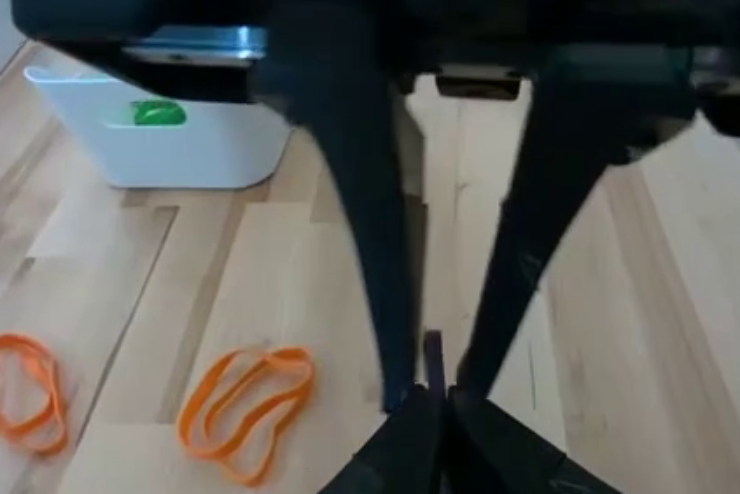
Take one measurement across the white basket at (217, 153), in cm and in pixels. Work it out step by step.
True size ≈ 13.3 cm
Opposite edges: (58, 115), (276, 166)
Apparent size = √((276 - 58)² + (166 - 115)²) = 224 px
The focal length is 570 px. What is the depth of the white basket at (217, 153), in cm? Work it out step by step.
Distance = focal length × true size / apparent size = 570 × 13.3 / 224 = 33.8 cm
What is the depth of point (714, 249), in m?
0.31
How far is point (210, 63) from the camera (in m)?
0.14
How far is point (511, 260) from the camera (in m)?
0.12
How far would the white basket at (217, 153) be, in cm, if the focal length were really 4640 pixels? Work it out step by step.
Distance = focal length × true size / apparent size = 4640 × 13.3 / 224 = 275.5 cm
